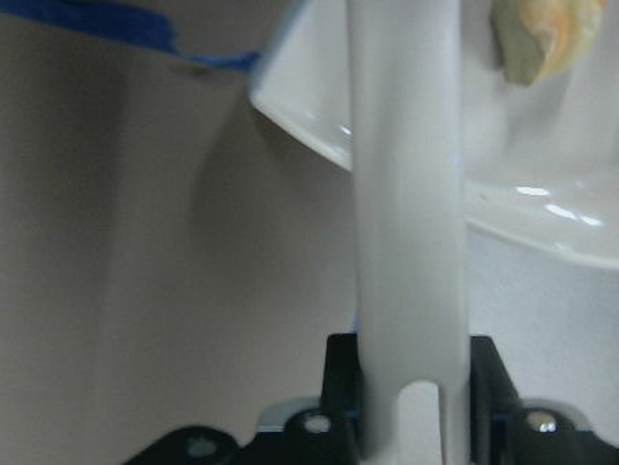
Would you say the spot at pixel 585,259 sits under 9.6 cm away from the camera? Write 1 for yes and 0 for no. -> 0
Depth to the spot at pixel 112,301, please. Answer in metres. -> The depth is 0.195 m.
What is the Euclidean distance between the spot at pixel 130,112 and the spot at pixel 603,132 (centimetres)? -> Around 16.7 cm.
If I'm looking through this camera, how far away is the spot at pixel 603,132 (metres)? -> That's 0.234 m.
